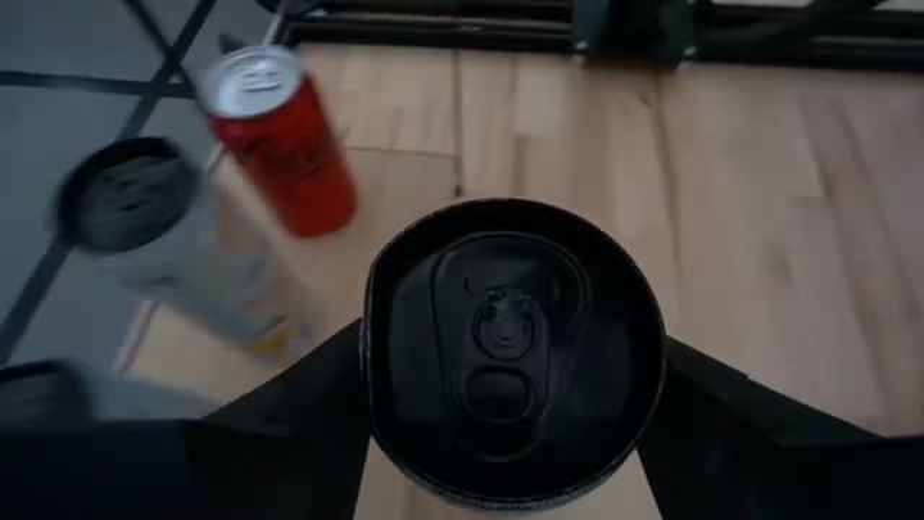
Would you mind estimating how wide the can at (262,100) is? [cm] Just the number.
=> 5.5
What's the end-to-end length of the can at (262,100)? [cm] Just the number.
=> 12.5
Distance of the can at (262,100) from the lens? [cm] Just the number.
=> 24.8
